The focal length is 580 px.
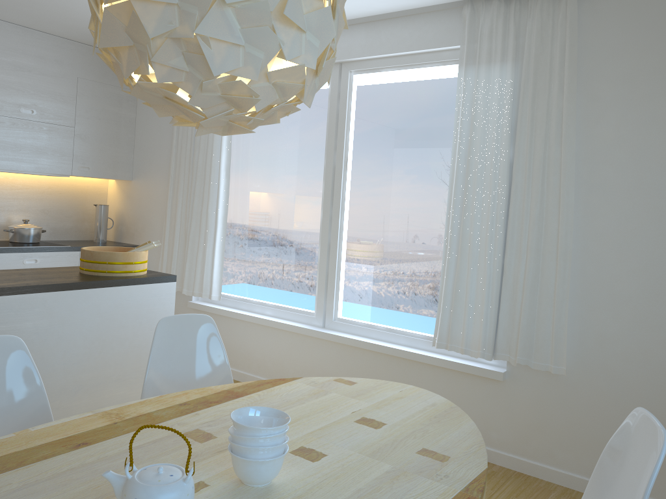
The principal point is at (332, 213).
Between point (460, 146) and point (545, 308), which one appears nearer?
point (545, 308)

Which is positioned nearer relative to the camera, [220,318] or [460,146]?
[460,146]

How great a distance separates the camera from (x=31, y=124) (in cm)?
468

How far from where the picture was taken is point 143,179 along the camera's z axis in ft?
17.6

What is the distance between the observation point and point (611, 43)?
303 centimetres

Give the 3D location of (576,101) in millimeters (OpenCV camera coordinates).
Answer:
(1323, -610, 3126)

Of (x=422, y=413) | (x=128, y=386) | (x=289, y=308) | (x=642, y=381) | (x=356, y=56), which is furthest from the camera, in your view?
(x=289, y=308)

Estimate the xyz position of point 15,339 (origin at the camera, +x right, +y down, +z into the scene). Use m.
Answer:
(-1.13, 0.45, 2.04)

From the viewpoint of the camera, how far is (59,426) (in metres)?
1.68

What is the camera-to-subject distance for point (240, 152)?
4760 millimetres

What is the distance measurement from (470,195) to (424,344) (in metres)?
1.02

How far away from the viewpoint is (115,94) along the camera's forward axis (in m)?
5.28

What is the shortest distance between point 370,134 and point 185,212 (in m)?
1.83

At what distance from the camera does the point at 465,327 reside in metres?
3.32

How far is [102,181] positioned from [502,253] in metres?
4.05

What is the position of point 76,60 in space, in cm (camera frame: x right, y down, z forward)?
(-221, -131, 496)

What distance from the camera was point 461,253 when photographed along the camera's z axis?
11.1 ft

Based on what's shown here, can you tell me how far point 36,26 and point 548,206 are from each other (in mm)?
4093

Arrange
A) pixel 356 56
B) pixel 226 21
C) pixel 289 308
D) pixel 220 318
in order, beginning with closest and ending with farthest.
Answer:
pixel 226 21 < pixel 356 56 < pixel 289 308 < pixel 220 318

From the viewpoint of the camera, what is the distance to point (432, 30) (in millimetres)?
3649

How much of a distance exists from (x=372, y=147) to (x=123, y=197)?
2772 millimetres

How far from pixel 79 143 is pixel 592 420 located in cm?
444

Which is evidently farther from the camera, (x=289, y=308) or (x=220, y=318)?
(x=220, y=318)
